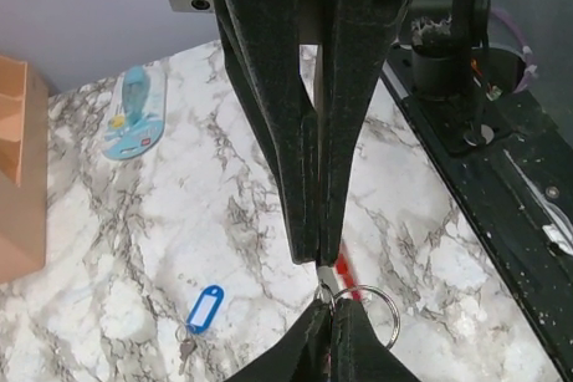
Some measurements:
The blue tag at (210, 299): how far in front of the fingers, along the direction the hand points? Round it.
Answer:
The blue tag at (210, 299) is 17 cm ahead.
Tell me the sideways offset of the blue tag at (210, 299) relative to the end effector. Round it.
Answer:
Best guess: 13 cm to the left.
